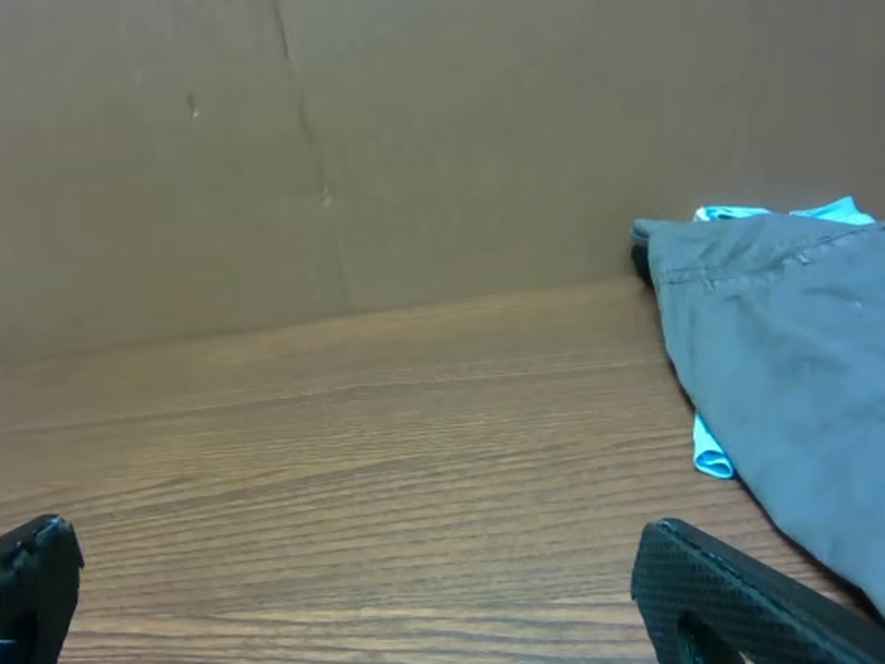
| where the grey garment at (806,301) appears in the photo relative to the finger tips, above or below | Above. |
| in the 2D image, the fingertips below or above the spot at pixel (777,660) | Above. |
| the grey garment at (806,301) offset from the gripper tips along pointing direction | 30.2cm. |
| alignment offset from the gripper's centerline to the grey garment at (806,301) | Right by 30.2cm, down by 7.7cm. |
